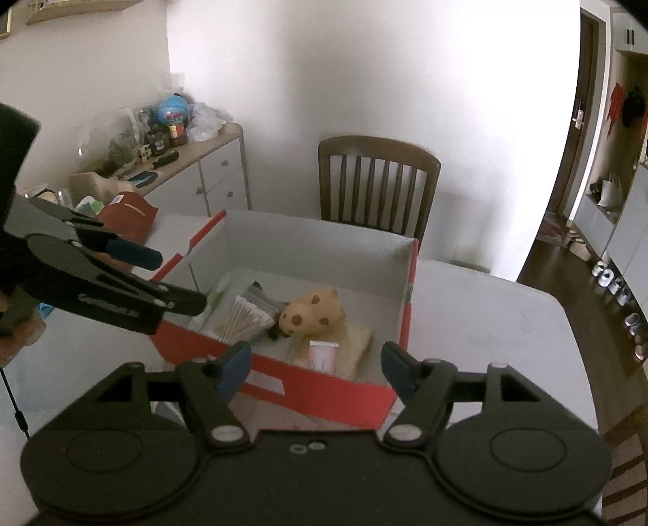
Point to a cluttered sideboard, then give the depth in meters. Answer 'not visible' if you can't see it. 190,170, 0.88 meters
Where in the image can you see a yellow spotted toy animal? Answer 'not visible' if you can't see it. 310,314
Where in the image do you see a pink tube, and how far from the camera (in meters)? Answer 'not visible' if you can't see it. 322,356, 0.29 meters
Depth estimate for the spot at pixel 439,241, please. Answer in meters. Round it. 1.21
